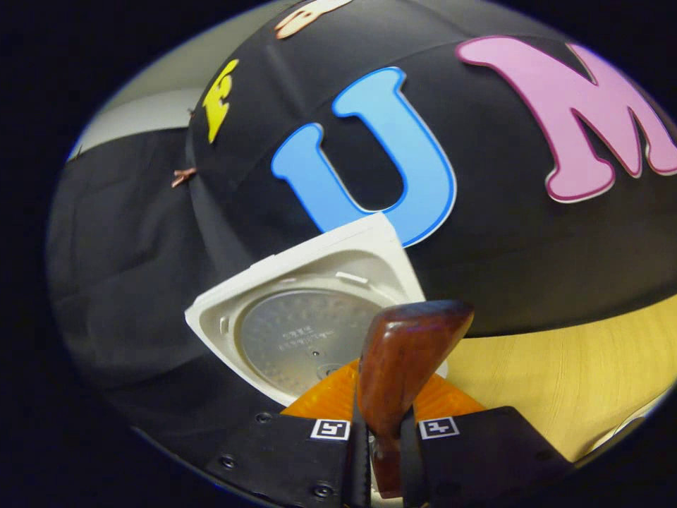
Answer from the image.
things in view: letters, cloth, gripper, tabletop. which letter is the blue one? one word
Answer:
U
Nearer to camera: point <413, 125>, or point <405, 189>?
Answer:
point <413, 125>
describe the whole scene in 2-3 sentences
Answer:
A gripper with orange pads and black-and-white markers holds a glossy reddish-brown wooden piece in front of a white unit with a round metal plate. Behind it is black cloth with colorful cutout letters, including a blue U and a pink M. A light wood surface shows at the right.
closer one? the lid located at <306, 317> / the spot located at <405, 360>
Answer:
spot located at <405, 360>
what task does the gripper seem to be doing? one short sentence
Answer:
It's holding a dark reddish-brown wooden object near a white appliance with a round metal plate.
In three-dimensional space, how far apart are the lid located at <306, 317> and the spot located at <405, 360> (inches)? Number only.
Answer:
5.2
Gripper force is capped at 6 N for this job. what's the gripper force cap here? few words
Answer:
6 N
